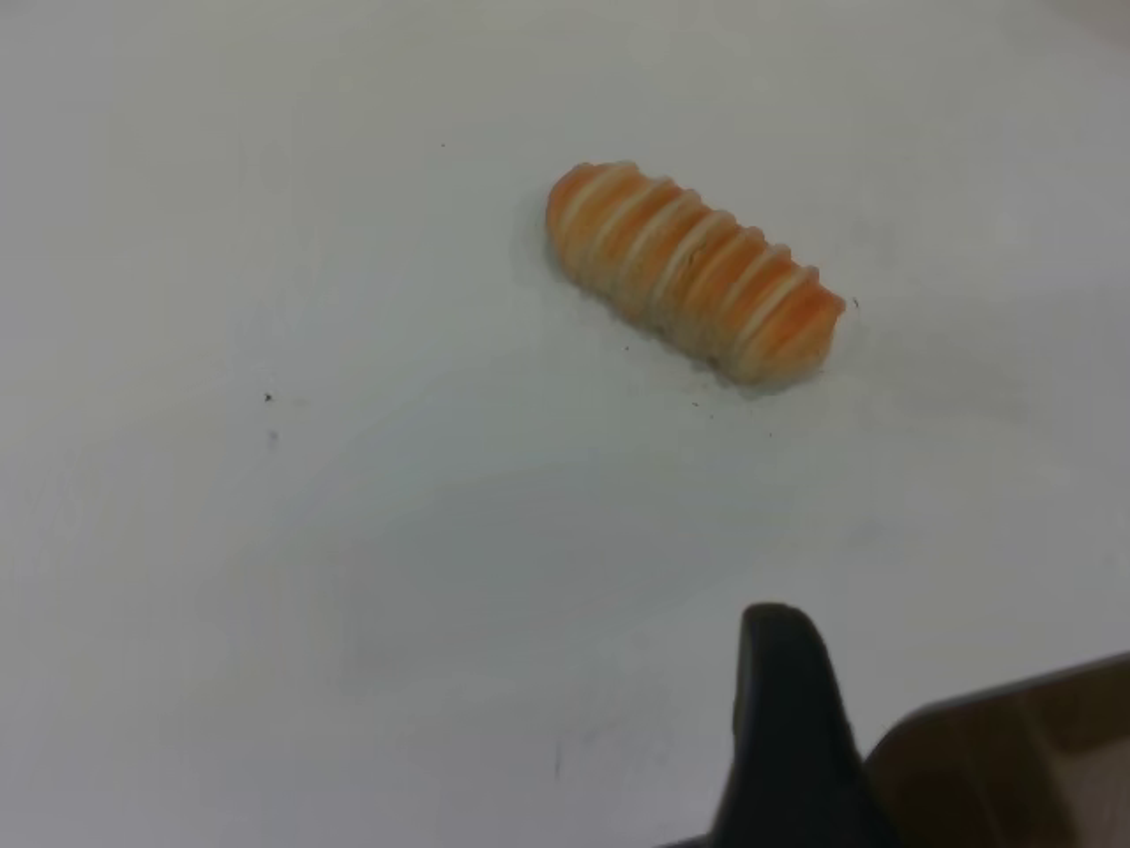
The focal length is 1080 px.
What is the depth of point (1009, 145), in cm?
53.9
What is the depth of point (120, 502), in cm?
47.2
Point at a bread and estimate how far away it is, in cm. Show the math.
Position in the image: (696, 278)
Opposite edges: (551, 194), (827, 349)
Span in the image = √((827 − 551)² + (349 − 194)²) = 317 px
True span ≈ 14.4 cm
Depth = focal length × true span ÷ span in the image = 1080 × 14.4 ÷ 317 = 49.1 cm
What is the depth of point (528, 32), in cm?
58.8
